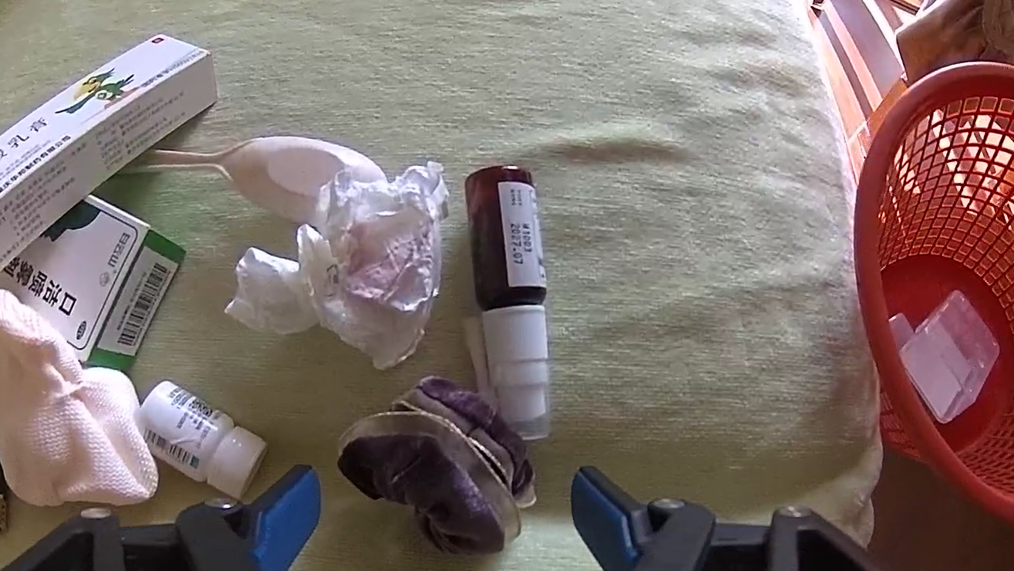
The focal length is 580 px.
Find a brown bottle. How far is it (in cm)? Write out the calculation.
Location: (504, 228)
Opposite edges: (498, 165), (525, 437)
Span in pixels = √((525 − 498)² + (437 − 165)²) = 273 px
Physical span ≈ 9.1 cm
Distance = focal length × physical span ÷ span in pixels = 580 × 9.1 ÷ 273 = 19.3 cm
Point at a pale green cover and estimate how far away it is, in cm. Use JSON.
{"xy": [590, 15], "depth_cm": 23.3}
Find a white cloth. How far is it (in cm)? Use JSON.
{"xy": [63, 424], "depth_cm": 16.6}
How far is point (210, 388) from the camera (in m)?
0.200
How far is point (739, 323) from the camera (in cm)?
19.9
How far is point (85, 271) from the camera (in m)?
0.185
